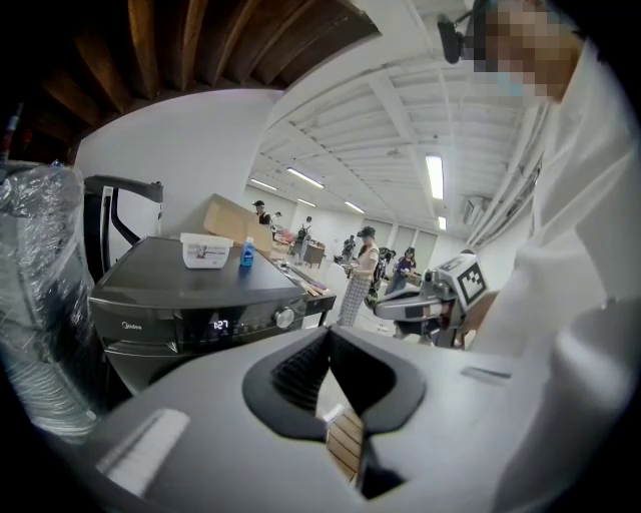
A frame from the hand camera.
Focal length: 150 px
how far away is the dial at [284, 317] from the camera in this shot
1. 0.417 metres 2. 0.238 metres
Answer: 1
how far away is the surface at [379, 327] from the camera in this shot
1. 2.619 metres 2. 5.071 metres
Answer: 1
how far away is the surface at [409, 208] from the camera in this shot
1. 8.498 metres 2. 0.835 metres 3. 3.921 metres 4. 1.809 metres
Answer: 3
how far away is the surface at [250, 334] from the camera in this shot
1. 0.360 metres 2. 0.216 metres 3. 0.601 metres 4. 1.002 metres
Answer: 1
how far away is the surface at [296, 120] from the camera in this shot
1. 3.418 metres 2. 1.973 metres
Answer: 2
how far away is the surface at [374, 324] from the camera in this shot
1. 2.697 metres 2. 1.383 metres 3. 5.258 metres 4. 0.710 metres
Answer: 1
